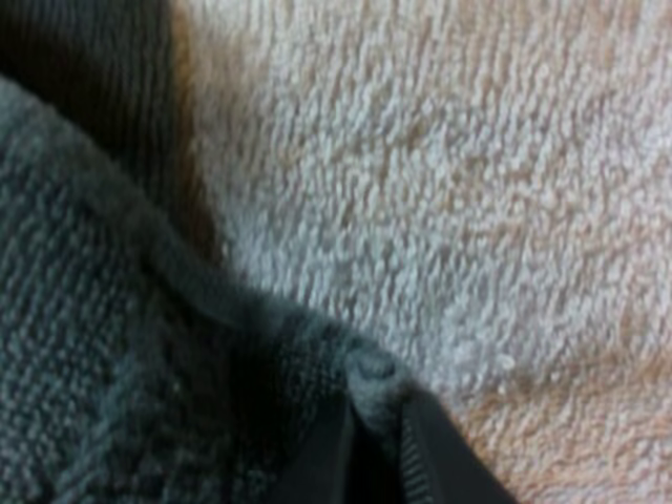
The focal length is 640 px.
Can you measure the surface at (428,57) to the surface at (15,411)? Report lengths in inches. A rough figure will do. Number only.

4

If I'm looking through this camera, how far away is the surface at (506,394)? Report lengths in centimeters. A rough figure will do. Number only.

13

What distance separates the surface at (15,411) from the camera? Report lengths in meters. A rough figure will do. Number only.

0.09

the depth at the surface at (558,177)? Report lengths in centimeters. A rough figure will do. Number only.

13

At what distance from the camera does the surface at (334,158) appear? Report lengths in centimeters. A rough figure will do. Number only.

13

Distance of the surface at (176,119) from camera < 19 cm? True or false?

true

